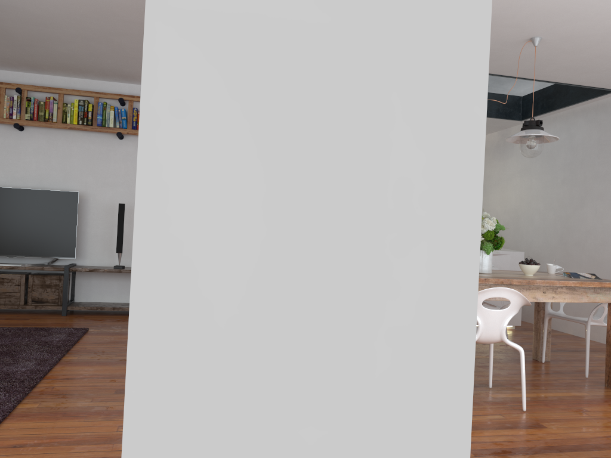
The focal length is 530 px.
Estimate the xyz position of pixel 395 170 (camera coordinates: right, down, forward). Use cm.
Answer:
(21, -13, 121)

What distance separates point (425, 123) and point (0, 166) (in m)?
5.56

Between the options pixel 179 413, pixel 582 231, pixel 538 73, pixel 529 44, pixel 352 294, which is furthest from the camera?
pixel 582 231

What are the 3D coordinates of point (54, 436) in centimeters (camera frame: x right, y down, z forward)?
(-112, 93, 236)

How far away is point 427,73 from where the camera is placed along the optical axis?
1230mm

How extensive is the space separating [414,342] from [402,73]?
620 millimetres

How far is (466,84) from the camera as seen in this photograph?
1253 mm

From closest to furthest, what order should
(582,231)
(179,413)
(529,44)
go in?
(179,413) → (529,44) → (582,231)

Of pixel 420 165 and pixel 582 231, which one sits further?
pixel 582 231

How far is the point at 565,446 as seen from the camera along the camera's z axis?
2.54m

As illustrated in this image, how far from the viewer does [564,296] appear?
3.52 metres

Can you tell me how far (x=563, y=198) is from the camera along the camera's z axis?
600 cm

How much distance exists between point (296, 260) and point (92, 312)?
5058 mm

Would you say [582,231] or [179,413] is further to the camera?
[582,231]

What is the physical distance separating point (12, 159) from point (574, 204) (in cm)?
607

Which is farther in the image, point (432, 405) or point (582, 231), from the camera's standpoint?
point (582, 231)

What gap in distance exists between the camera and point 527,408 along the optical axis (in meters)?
3.11

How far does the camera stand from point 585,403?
3258 mm

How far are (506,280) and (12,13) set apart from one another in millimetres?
4048

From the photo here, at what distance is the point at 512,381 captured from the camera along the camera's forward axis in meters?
3.69

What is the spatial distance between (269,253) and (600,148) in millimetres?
5437

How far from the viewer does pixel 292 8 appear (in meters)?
1.16

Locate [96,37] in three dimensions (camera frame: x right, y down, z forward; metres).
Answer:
(-1.75, -1.60, 4.43)
